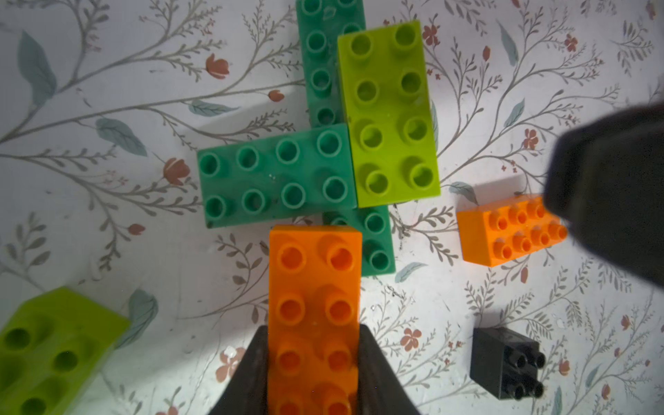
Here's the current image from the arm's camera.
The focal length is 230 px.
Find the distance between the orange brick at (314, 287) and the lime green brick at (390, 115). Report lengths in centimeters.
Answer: Just about 7.0 cm.
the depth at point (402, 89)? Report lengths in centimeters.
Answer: I'd say 9.3 cm.
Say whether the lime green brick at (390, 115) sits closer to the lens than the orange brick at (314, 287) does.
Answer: nope
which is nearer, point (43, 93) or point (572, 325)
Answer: Point (43, 93) is nearer the lens.
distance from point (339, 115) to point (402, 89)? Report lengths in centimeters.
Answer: Best guess: 3.2 cm.
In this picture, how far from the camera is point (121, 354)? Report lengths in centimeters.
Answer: 10.3 cm.
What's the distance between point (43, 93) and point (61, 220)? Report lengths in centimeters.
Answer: Roughly 5.2 cm in a straight line.
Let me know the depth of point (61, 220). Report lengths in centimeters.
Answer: The camera is 9.9 cm from point (61, 220).
